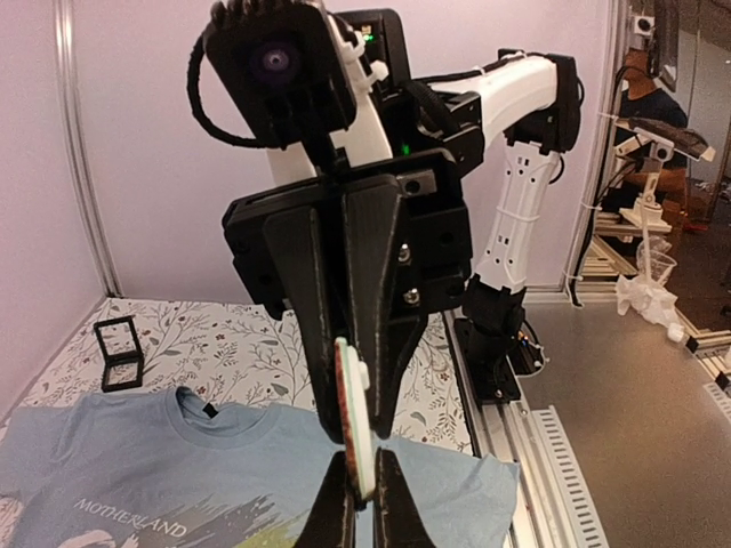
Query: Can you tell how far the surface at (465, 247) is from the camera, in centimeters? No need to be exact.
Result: 16 centimeters.
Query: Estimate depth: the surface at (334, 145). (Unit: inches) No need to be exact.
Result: Close to 6 inches.
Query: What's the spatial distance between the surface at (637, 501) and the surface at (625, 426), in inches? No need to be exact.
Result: Roughly 5 inches.
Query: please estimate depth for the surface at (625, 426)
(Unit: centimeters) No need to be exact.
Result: Estimated at 45 centimeters.
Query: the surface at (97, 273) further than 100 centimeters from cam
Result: no
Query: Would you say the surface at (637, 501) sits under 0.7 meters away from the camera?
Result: yes
